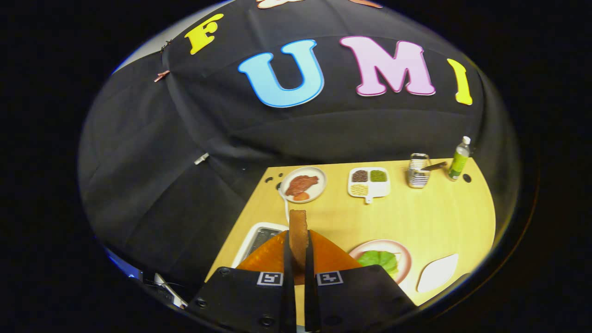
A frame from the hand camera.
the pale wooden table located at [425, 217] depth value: 33.2 cm
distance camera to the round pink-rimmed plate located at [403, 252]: 27.6 cm
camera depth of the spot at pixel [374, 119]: 50.5 cm
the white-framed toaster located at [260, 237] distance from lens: 30.3 cm
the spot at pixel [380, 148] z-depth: 59.5 cm
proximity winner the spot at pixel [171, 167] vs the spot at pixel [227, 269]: the spot at pixel [227, 269]
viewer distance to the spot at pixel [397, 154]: 59.2 cm
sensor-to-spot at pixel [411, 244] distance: 29.4 cm
